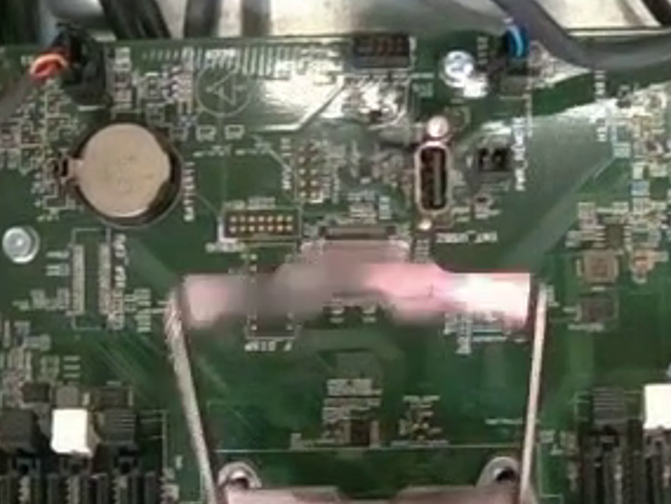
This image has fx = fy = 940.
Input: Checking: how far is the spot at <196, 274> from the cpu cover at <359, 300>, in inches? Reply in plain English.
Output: Straight-line distance, the spot at <196, 274> to the cpu cover at <359, 300>: 1.4 inches.
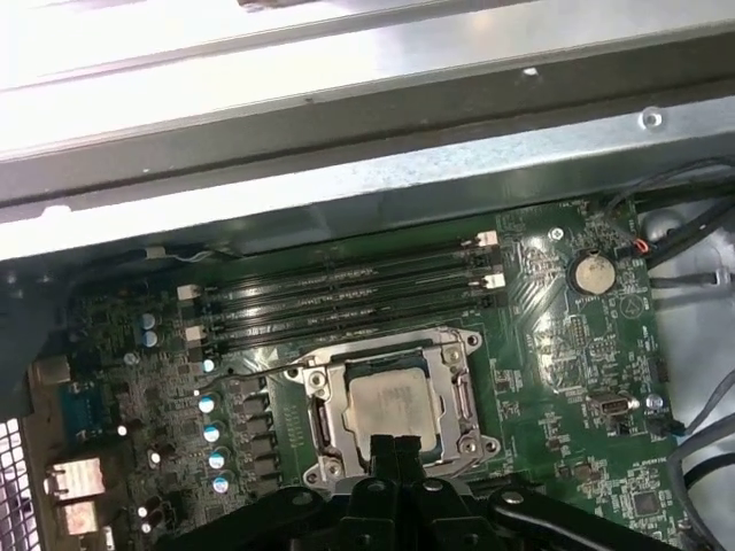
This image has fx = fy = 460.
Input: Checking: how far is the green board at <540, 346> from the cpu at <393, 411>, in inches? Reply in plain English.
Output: Straight-line distance, the green board at <540, 346> to the cpu at <393, 411>: 3.3 inches.
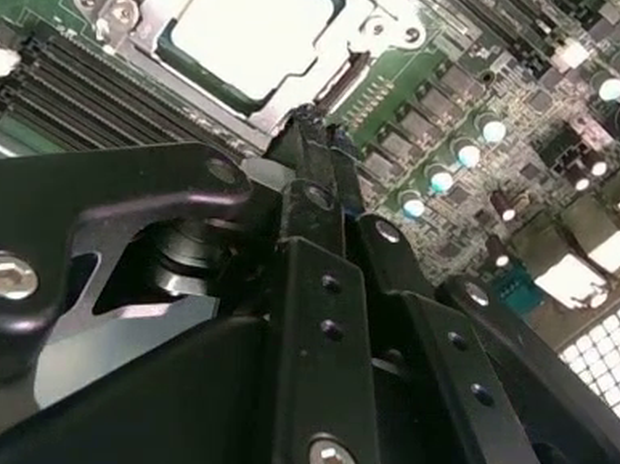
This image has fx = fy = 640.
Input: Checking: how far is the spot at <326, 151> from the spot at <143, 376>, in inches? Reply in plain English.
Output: Straight-line distance, the spot at <326, 151> to the spot at <143, 376>: 3.4 inches.
